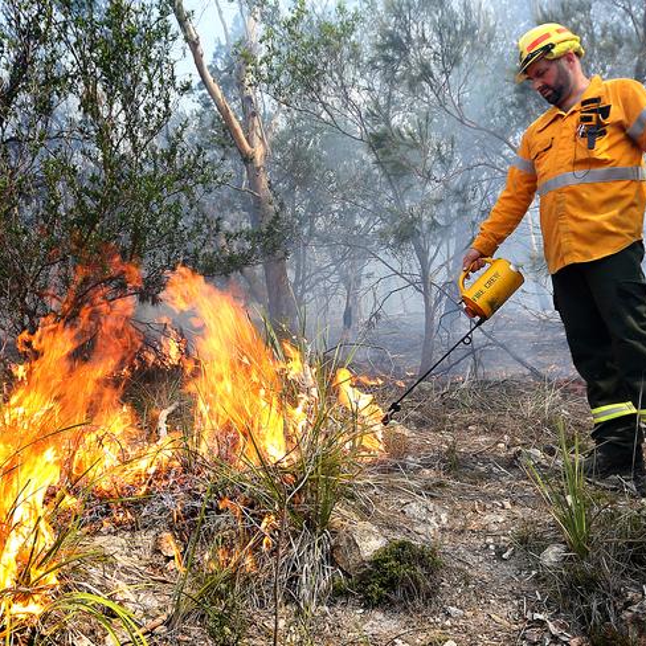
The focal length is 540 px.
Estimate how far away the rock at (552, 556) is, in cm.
202.5
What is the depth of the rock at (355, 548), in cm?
208.9
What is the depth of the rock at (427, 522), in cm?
248.6
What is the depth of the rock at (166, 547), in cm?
216.4
